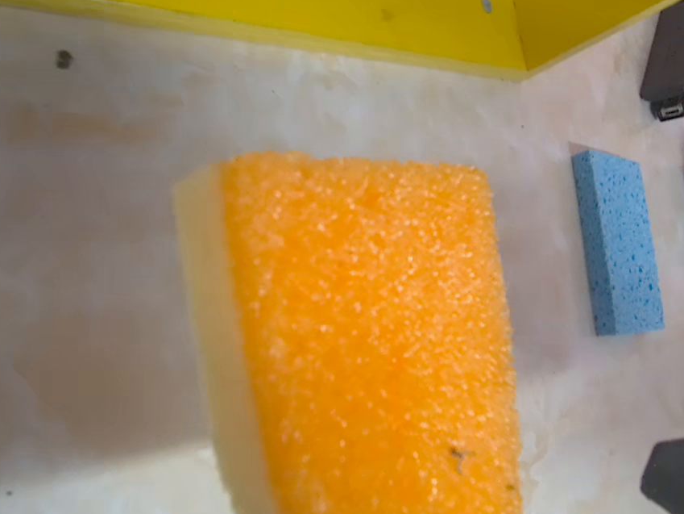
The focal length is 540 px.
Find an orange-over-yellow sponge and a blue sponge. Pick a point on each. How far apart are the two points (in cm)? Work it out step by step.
Orange-over-yellow sponge: at (342, 264), depth: about 9.1 cm
Blue sponge: at (611, 194), depth: about 38.1 cm
Difference in the image plane: about 19.8 cm
Depth difference = 38.1 - 9.1 = 29.0 cm
Total distance = sqrt(difference in the image plane^2 + depth difference^2) = sqrt(19.8^2 + 29.0^2) = 35.1 cm
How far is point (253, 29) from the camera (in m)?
0.221
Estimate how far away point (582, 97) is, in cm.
40.4
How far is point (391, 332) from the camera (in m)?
0.097
